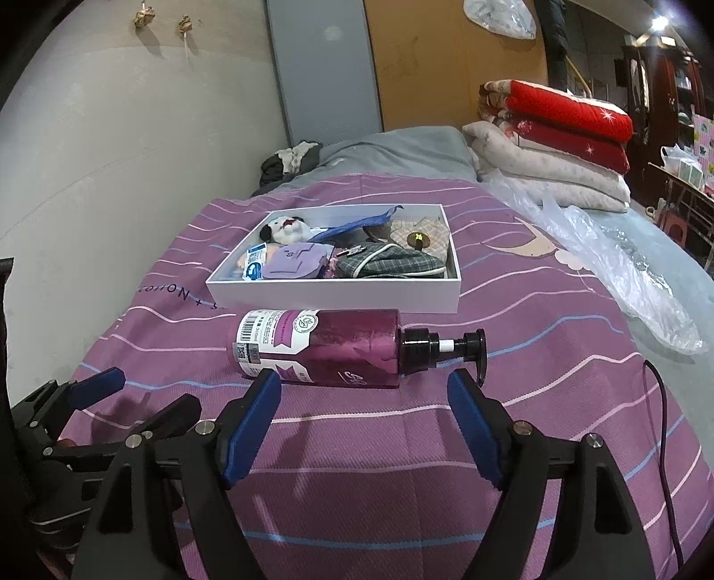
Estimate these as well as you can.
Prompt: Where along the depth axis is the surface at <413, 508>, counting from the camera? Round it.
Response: 11 cm

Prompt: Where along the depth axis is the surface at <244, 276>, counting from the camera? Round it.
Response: 28 cm

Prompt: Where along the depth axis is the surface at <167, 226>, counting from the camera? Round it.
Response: 50 cm

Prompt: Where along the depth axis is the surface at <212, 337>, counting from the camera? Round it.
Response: 24 cm

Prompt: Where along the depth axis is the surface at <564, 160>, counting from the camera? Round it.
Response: 58 cm

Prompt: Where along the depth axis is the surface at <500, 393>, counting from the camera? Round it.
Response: 17 cm

